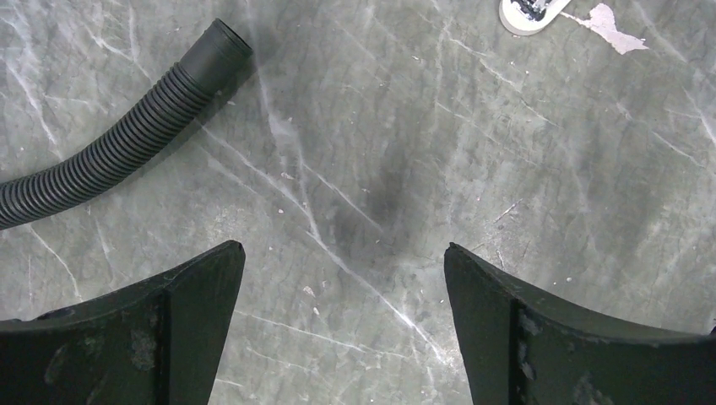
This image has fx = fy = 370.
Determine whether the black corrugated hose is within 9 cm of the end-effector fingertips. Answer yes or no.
No
